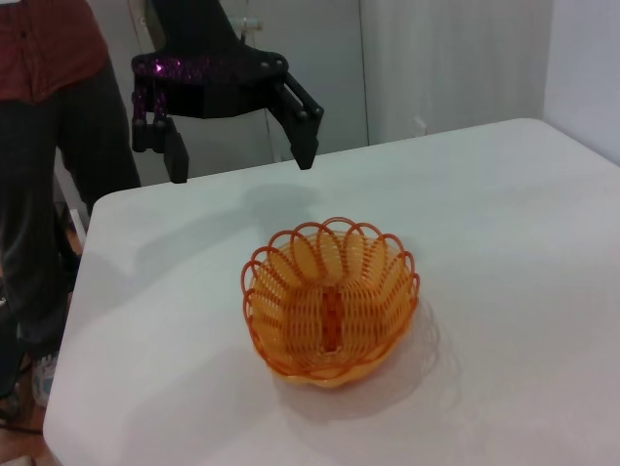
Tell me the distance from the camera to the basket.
About 19.1 inches
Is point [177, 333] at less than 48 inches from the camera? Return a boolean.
True
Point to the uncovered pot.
Can't see any uncovered pot
